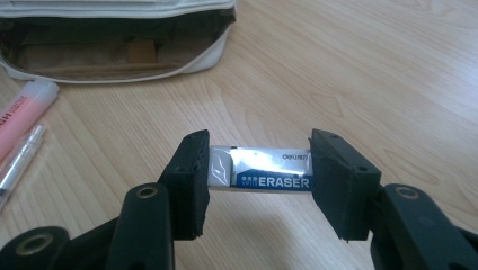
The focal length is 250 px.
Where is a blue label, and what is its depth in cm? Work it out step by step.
Location: (256, 179)
Edges: (237, 178), (313, 182)
Size in the image = √((313 - 237)² + (182 - 178)²) = 76 px
Physical size ≈ 2.6 cm
Distance from the camera = focal length × physical size / size in the image = 250 × 2.6 / 76 = 8.6 cm
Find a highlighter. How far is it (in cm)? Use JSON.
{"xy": [35, 97], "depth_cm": 19.9}
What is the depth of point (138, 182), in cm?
17.1
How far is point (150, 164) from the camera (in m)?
0.178
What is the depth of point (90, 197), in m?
0.168
